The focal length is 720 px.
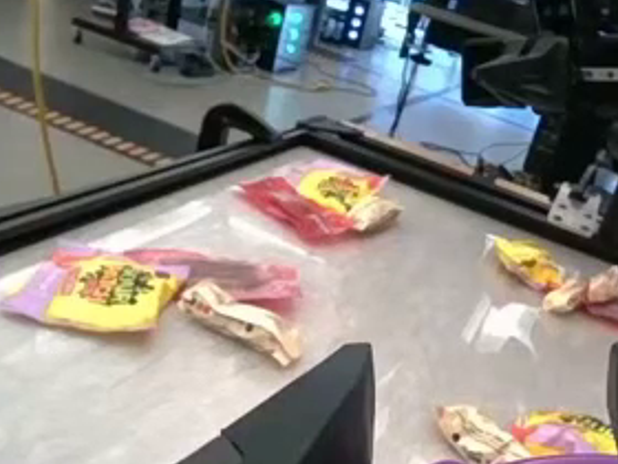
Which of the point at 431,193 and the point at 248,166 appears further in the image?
the point at 431,193

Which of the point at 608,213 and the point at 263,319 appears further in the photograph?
the point at 608,213

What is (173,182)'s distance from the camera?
604 mm

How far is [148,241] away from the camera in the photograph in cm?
51.0

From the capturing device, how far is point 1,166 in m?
2.719

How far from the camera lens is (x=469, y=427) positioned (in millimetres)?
367

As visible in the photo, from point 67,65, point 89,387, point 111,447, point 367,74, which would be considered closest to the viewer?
point 111,447

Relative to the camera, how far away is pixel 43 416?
0.334m

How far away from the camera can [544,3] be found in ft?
1.990

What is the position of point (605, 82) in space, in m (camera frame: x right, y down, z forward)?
(0.246, -0.124, 0.567)

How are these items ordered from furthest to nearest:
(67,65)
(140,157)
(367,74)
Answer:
1. (367,74)
2. (67,65)
3. (140,157)

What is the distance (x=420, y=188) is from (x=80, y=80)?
3.486 meters

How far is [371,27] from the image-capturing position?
4994mm

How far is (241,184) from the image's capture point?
64.3 centimetres

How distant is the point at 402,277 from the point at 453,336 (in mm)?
82

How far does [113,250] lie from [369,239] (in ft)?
0.686

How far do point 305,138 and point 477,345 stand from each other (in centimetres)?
39.6

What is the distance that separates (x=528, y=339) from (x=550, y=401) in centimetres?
7.6

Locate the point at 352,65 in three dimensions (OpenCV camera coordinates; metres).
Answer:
(0.328, -1.191, 5.212)

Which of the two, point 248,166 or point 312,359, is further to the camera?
point 248,166

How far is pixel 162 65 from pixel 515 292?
14.064 ft

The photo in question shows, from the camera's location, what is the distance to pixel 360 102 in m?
4.660

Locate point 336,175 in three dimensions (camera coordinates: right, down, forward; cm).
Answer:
(2.9, -5.3, 69.5)
